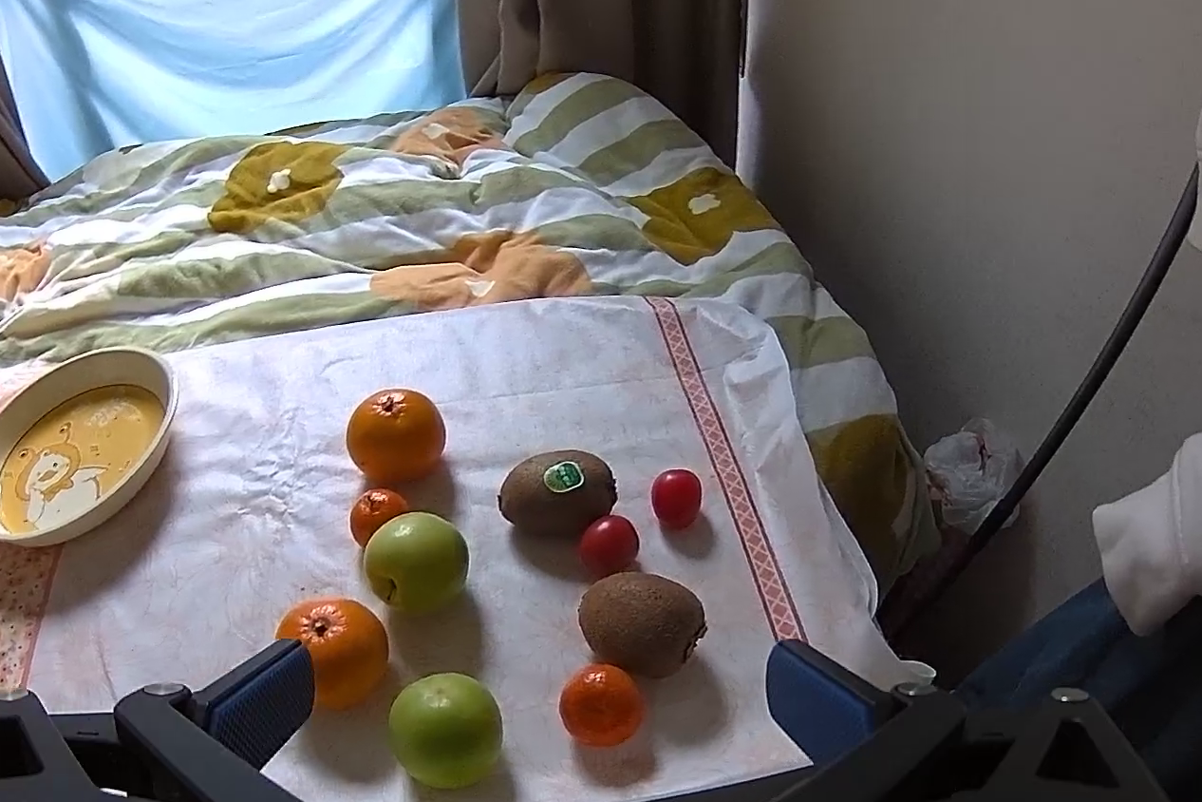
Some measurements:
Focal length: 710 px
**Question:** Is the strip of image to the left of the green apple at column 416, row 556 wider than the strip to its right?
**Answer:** no

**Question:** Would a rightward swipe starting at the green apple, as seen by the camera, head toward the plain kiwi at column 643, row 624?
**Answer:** yes

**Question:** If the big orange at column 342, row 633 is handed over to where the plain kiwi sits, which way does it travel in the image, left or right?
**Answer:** right

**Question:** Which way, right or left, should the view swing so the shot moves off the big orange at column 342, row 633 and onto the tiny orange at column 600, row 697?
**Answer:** right

